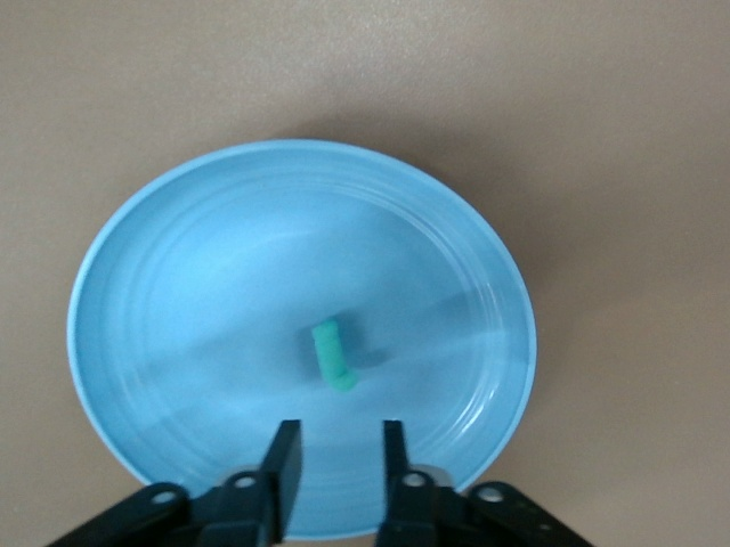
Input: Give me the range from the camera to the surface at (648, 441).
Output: 0.242 m
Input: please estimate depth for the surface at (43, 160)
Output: 0.179 m
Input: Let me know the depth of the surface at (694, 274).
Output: 0.207 m
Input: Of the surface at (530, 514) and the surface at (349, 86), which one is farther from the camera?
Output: The surface at (349, 86)
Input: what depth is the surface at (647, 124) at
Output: 0.182 m
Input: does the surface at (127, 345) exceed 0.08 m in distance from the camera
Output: Yep
